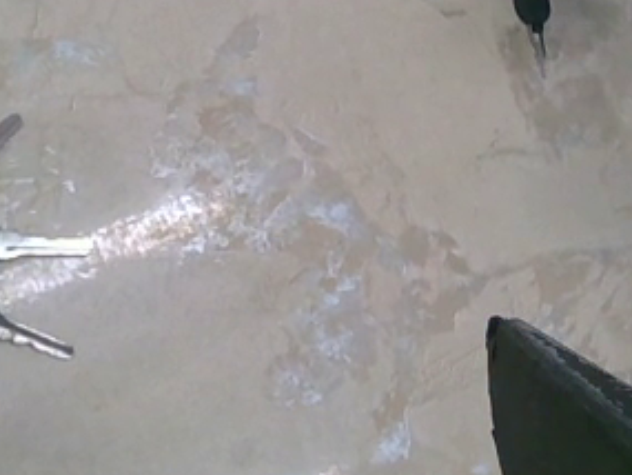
Q1. In this picture, how far from the camera is pixel 482,329? Don't use digits.
A1. Sixteen inches

Q2. In this picture, how far from the camera is pixel 89,116? Don't use digits.
A2. Thirteen inches

Q3. In this picture, how far from the camera is pixel 23,436? Don't use digits.
A3. Twelve inches

Q4. In this picture, how far from the camera is pixel 114,280? Don't use digits.
A4. Thirteen inches

